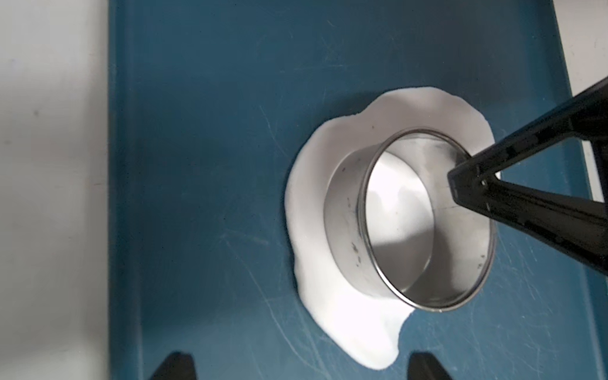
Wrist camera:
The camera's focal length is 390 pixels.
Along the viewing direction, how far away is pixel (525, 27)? It's 10.0 inches away.
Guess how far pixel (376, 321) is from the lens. Somewhere near 7.4 inches.
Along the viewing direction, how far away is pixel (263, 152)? Depth: 7.0 inches.
